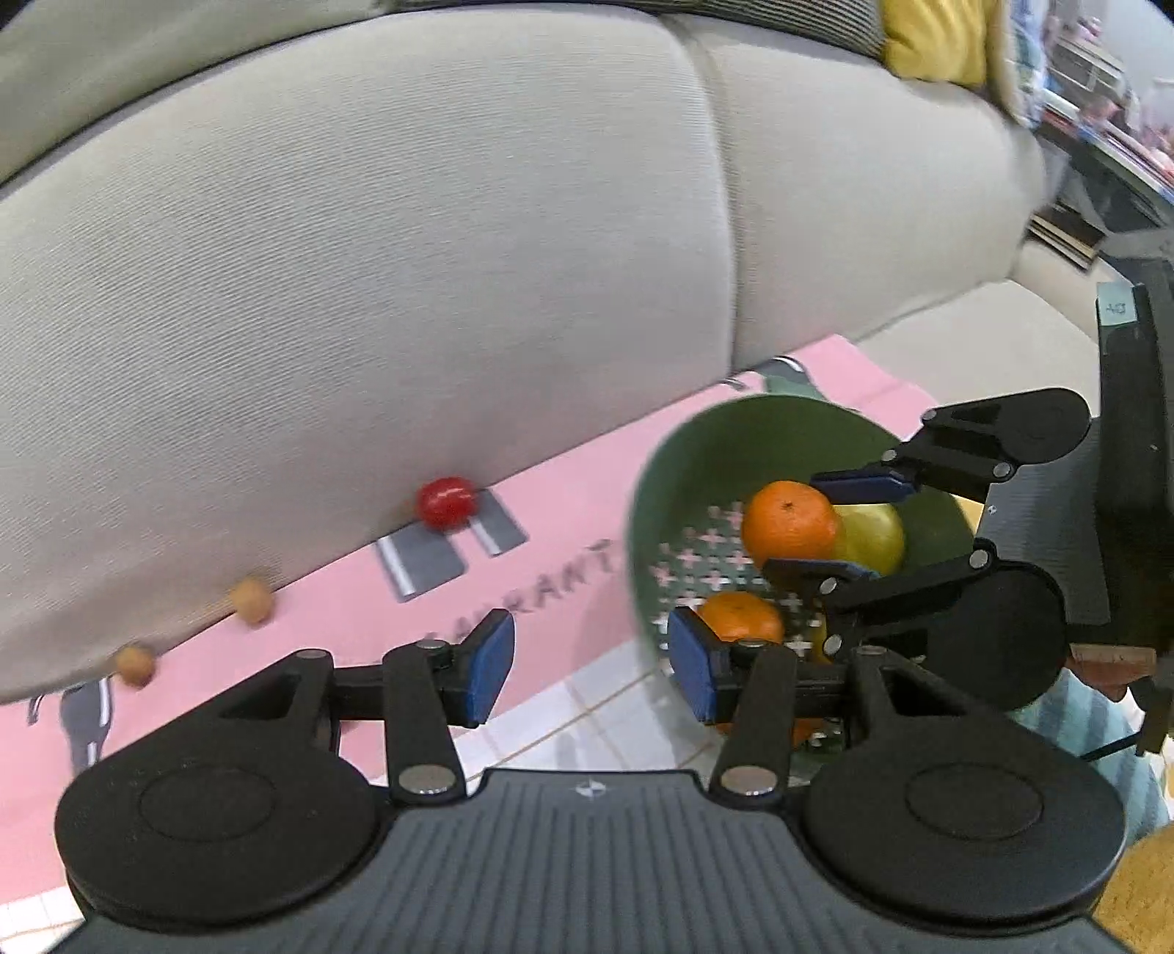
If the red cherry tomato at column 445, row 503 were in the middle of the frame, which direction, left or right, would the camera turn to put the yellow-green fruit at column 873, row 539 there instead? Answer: Right
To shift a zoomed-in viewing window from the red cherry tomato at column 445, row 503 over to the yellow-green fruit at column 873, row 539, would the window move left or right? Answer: Right
